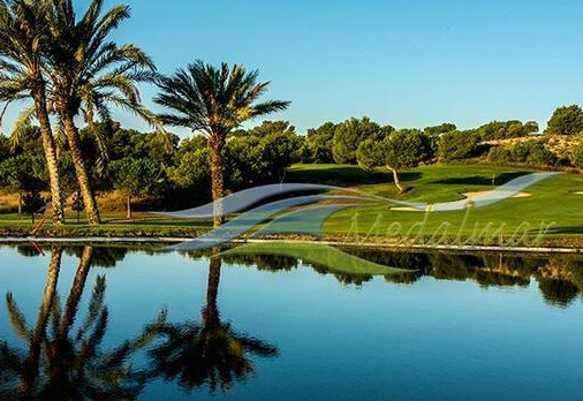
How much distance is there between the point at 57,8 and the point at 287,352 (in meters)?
33.9

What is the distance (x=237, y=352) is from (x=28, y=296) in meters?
8.99

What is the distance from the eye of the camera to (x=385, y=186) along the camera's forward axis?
76653 mm

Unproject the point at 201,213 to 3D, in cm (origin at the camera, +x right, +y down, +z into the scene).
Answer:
(-803, 123, 6100)

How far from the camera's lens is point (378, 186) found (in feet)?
255

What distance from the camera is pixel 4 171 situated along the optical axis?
57.8 m

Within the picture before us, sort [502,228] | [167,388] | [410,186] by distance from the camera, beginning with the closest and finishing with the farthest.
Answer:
1. [167,388]
2. [502,228]
3. [410,186]

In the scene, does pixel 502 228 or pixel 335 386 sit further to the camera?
pixel 502 228

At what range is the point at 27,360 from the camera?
13399 mm

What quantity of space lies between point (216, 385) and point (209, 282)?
11652mm

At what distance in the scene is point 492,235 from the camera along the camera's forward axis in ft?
128

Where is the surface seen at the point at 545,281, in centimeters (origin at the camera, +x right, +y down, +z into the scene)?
(931, 298, 2363)

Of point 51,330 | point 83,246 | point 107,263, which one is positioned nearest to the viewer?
point 51,330

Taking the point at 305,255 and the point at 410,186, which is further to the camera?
the point at 410,186

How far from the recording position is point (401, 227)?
1706 inches

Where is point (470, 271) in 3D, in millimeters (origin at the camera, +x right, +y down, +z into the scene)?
(7262, 2874, 26415)

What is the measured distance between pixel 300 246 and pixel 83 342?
70.3ft

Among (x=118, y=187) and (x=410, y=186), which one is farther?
(x=410, y=186)

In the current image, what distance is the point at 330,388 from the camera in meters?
11.5

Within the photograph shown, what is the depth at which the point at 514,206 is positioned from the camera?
5391 cm

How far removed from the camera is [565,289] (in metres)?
21.9

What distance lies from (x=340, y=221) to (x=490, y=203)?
17.4 m

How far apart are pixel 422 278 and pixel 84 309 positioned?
12077 mm
